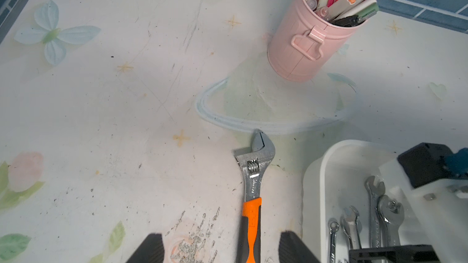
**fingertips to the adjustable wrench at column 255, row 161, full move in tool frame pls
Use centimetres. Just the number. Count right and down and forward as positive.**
4.6, 9.2, 16.3

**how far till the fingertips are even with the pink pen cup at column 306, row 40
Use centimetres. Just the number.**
21.8

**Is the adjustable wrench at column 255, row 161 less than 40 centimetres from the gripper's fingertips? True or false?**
True

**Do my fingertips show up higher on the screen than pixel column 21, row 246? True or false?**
True

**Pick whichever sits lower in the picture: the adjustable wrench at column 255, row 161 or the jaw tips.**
The jaw tips

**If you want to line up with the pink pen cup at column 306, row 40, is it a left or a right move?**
right

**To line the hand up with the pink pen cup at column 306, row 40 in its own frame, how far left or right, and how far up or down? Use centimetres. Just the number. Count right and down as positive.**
11.0, -4.7

